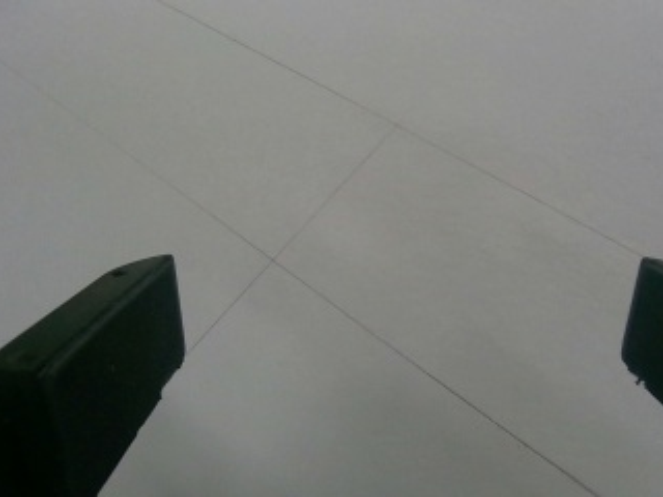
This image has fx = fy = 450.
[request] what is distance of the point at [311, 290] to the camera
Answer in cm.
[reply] approx. 19.3 cm
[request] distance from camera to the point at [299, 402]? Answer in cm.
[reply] approx. 17.4 cm
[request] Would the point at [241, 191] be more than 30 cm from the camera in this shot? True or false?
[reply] false
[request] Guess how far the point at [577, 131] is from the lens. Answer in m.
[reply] approx. 0.212 m
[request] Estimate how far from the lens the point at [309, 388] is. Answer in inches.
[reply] approx. 6.9 in
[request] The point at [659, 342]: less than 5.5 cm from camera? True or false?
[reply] false
